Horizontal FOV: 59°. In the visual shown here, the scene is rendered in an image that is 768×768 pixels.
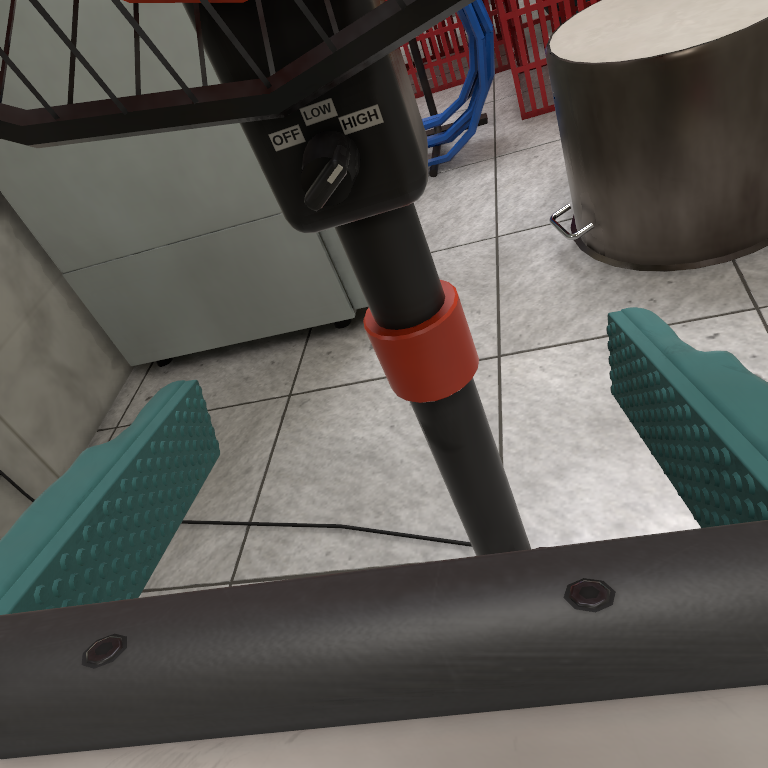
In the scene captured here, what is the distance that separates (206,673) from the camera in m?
0.066

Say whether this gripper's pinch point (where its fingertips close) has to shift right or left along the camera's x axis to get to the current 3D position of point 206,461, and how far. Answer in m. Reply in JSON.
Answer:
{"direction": "left", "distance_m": 0.053}

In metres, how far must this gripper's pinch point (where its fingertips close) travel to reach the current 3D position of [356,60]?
0.112

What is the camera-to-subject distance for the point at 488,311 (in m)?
1.326

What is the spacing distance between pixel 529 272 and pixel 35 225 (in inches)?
38.84

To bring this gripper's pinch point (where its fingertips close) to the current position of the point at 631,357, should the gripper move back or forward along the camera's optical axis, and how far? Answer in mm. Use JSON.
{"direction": "back", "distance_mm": 29}

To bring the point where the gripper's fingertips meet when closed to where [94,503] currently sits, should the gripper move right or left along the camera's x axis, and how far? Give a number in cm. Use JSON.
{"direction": "left", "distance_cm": 6.0}

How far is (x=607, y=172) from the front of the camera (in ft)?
3.869

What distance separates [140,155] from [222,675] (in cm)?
129.1

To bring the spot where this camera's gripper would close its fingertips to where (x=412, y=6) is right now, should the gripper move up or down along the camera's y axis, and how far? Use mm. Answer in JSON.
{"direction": "up", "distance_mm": 117}

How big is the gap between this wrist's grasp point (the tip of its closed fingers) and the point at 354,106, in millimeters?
145

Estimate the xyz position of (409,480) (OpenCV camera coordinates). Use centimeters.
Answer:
(4.0, 15.2, 106.6)

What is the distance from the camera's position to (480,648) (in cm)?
6.2

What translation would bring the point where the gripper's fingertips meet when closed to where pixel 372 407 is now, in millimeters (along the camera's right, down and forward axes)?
(-26, 42, 1043)

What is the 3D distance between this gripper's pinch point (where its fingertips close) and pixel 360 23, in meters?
0.120

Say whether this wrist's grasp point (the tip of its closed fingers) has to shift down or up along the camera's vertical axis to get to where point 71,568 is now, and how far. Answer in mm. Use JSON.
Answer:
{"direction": "down", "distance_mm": 31}

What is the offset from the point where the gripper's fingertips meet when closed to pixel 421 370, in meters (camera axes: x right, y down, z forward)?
(0.015, -0.008, 0.187)

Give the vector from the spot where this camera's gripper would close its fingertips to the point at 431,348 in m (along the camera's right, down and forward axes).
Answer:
(0.020, -0.020, 0.179)

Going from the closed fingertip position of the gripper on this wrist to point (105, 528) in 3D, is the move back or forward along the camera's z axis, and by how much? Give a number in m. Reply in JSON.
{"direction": "back", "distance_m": 0.057}

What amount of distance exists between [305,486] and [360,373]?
27.8cm
